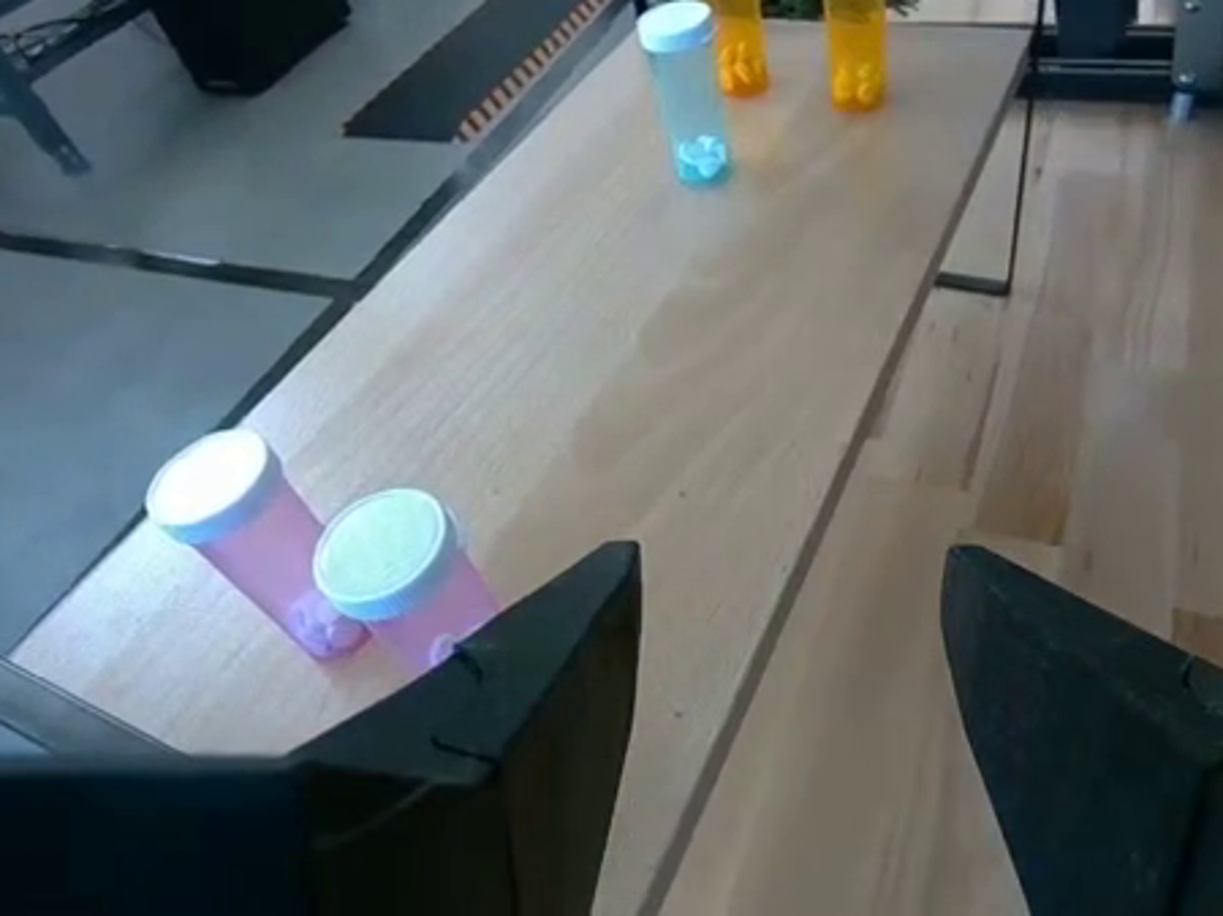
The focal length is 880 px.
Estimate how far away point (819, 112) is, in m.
0.365
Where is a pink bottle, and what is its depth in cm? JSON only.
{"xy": [224, 504], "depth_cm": 18.1}
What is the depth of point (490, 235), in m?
0.343
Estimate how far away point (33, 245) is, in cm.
247.1
